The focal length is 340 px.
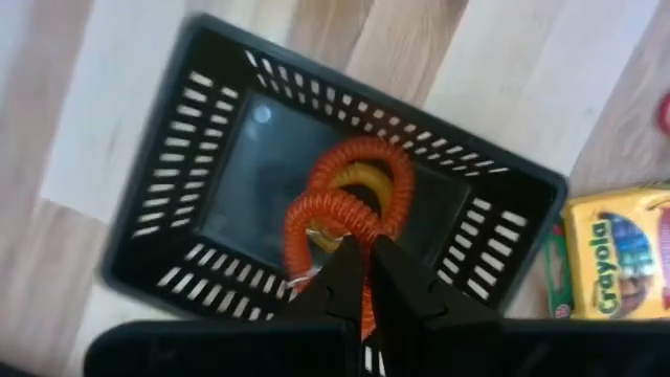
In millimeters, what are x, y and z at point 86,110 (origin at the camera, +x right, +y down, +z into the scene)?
(-133, -43, 178)

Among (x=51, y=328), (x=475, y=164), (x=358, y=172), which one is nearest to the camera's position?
(x=475, y=164)

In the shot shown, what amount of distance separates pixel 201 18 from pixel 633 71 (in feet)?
0.68

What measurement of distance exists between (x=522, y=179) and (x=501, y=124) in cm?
5.8

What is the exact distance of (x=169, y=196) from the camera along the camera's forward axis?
152 mm

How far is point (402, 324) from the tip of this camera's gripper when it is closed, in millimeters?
42

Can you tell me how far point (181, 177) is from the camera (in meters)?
0.15

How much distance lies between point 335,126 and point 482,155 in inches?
3.03

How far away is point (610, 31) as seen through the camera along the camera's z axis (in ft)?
0.56

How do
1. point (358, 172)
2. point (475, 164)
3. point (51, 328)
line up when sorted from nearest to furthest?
point (475, 164), point (358, 172), point (51, 328)

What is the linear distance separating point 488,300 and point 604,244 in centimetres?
8.2

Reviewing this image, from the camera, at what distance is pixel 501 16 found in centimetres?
17.0

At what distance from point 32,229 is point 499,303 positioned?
0.24 m

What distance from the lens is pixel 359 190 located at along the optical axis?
176 mm

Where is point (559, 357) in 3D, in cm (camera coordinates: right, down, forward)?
(2.4, 1.8, 3.6)

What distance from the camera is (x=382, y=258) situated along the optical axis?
0.283 feet

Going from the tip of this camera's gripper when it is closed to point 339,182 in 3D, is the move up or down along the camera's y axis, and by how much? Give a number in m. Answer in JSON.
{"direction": "up", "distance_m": 0.024}

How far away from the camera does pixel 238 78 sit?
0.495 feet

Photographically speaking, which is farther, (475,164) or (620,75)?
(620,75)

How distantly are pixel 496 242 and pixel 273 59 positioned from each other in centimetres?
12.1

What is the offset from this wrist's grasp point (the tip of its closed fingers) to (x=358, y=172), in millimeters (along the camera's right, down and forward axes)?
(0, -29, 56)

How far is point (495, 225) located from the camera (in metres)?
0.15

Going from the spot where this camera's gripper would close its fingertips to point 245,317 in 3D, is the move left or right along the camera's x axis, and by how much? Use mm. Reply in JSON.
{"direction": "left", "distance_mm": 51}

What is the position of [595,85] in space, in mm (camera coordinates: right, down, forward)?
(134, -55, 174)

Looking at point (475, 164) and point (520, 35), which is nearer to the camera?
point (475, 164)

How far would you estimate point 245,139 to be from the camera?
0.18 m
